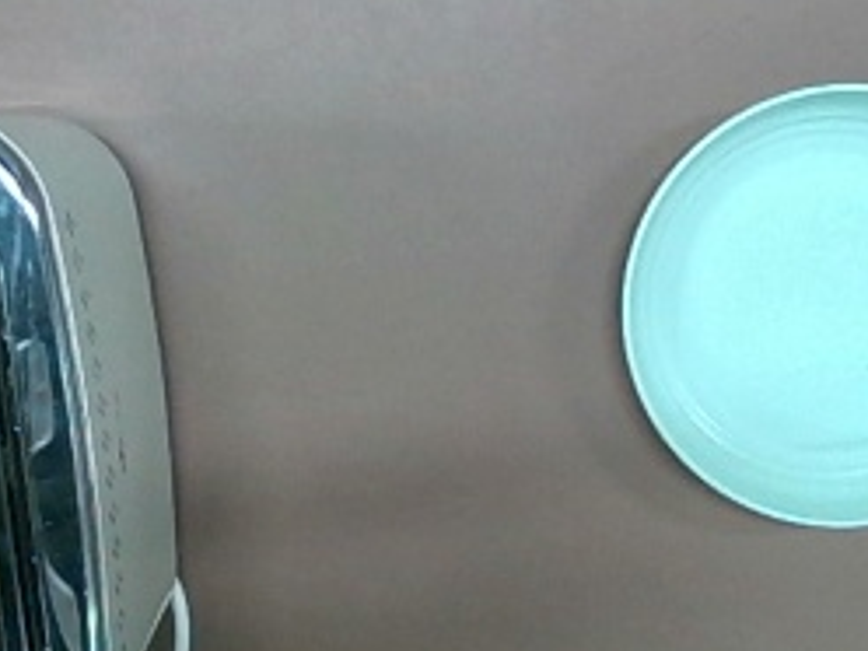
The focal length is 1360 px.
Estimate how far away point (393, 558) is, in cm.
63.7
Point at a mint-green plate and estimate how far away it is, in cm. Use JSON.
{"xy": [845, 281], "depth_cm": 61.5}
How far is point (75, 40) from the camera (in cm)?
62.6
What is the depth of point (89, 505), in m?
0.463
